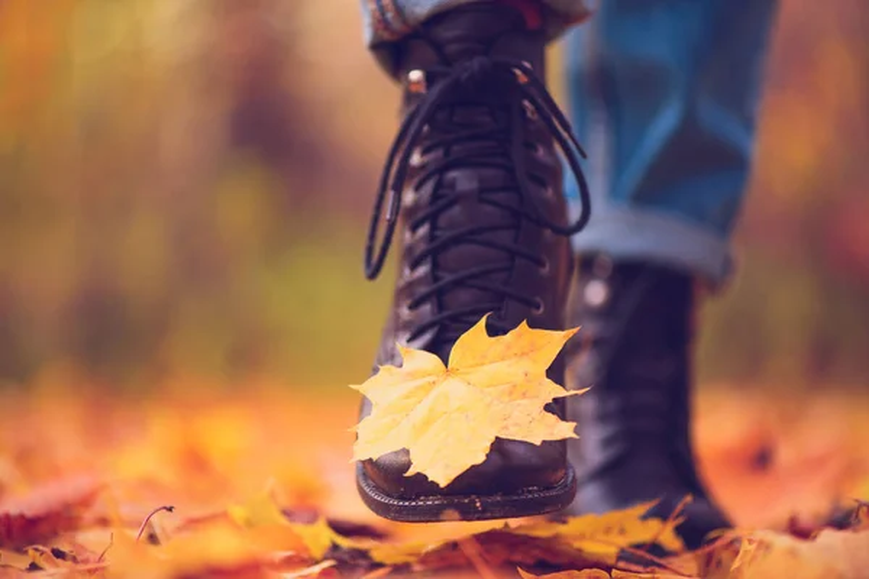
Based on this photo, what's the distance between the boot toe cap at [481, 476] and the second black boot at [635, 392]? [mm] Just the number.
220
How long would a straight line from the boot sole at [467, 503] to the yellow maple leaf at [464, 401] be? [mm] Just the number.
48
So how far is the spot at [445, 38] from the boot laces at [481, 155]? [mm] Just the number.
64
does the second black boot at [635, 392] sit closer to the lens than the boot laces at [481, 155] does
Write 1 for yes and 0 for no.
0
